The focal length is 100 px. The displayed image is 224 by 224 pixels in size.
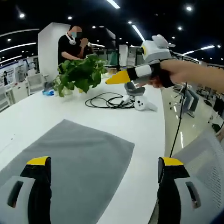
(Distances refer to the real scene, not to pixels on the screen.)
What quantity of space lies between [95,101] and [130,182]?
20.34 inches

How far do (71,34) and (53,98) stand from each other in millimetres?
1306

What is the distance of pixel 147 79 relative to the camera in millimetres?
221

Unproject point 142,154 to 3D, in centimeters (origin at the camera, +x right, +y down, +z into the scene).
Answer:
(9.9, 13.5, 28.7)

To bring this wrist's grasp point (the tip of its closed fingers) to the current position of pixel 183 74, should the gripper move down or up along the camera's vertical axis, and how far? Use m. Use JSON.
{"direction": "up", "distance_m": 0.140}

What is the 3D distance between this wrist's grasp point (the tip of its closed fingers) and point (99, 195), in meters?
0.153

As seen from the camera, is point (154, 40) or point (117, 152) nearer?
point (154, 40)

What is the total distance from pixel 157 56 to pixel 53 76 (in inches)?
128.64

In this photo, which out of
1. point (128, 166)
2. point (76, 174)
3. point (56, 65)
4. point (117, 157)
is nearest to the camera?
point (76, 174)

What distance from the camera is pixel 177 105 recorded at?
2.649 metres

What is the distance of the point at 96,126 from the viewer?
16.00 inches

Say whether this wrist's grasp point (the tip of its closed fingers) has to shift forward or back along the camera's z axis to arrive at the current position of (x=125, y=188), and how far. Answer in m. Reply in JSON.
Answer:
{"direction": "forward", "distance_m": 0.067}

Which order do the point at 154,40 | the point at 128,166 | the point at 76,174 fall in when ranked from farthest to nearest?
the point at 128,166 > the point at 76,174 > the point at 154,40

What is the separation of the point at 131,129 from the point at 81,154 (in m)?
0.216

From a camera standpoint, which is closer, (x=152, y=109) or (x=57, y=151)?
(x=57, y=151)

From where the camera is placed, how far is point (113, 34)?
4.893 feet

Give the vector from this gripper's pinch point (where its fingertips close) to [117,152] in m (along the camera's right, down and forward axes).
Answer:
(0.024, 0.076, 0.170)

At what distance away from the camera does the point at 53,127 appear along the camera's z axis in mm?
381

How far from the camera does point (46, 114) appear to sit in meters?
0.471

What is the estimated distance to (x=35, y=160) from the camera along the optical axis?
76mm

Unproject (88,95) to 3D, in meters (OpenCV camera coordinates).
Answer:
(-0.171, -0.123, 0.715)

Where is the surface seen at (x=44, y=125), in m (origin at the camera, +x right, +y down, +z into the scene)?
(-0.323, 0.062, 0.389)

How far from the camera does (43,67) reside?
8.753ft

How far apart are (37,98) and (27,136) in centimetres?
52.0

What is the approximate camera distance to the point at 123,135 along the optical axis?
0.365 m

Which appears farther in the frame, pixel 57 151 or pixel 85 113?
pixel 85 113
